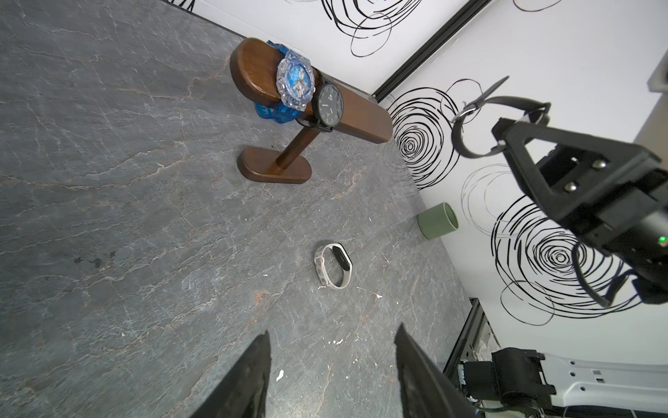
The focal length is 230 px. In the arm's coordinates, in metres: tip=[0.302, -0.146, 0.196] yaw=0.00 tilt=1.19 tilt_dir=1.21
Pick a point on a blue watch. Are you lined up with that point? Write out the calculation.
Blue watch: at (294, 80)
Where the gripper would land, going straight down: (193, 362)
Gap right in the picture: about -0.021 m (measured in the arm's xy plane; from this camera angle, the point appears right of the landing spot)
Gap up in the picture: about 0.194 m
Picture right, in the arm's axes = (cos(yaw), sin(yaw)) = (cos(0.00), sin(0.00)) = (1.000, 0.000)
Picture up, in the arm's axes = (-sin(yaw), cos(yaw)) = (0.000, 1.000)
Move = gap right * picture right + gap up * picture up = -0.021 * (1.000, 0.000) + 0.194 * (0.000, 1.000) = (-0.021, 0.194) m
Goal = tip + move = (0.302, -0.146) + (-0.021, 0.194) = (0.281, 0.048) m
Length of the move = sqrt((-0.021)^2 + 0.194^2) = 0.195 m
Lined up (within 0.02 m)? 0.195 >= 0.02, so no
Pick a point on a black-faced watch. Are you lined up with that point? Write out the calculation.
Black-faced watch: at (327, 105)
Where the gripper would land, going straight down: (193, 362)
Gap right in the picture: about 0.024 m
Gap up in the picture: about 0.213 m
Picture right, in the arm's axes = (cos(yaw), sin(yaw)) = (cos(0.00), sin(0.00)) = (1.000, 0.000)
Picture up, in the arm's axes = (-sin(yaw), cos(yaw)) = (0.000, 1.000)
Move = gap right * picture right + gap up * picture up = 0.024 * (1.000, 0.000) + 0.213 * (0.000, 1.000) = (0.024, 0.213) m
Goal = tip + move = (0.302, -0.146) + (0.024, 0.213) = (0.326, 0.067) m
Length of the move = sqrt(0.024^2 + 0.213^2) = 0.214 m
Lined up (within 0.02 m)? 0.214 >= 0.02, so no
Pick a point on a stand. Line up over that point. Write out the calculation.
Stand: at (360, 117)
Where the gripper would land, going straight down: (193, 362)
Gap right in the picture: about 0.083 m
Gap up in the picture: about 0.250 m
Picture right, in the arm's axes = (cos(yaw), sin(yaw)) = (cos(0.00), sin(0.00)) = (1.000, 0.000)
Picture up, in the arm's axes = (-sin(yaw), cos(yaw)) = (0.000, 1.000)
Move = gap right * picture right + gap up * picture up = 0.083 * (1.000, 0.000) + 0.250 * (0.000, 1.000) = (0.083, 0.250) m
Goal = tip + move = (0.302, -0.146) + (0.083, 0.250) = (0.385, 0.104) m
Length of the move = sqrt(0.083^2 + 0.250^2) = 0.263 m
Lined up already (within 0.02 m)? 0.263 >= 0.02, so no
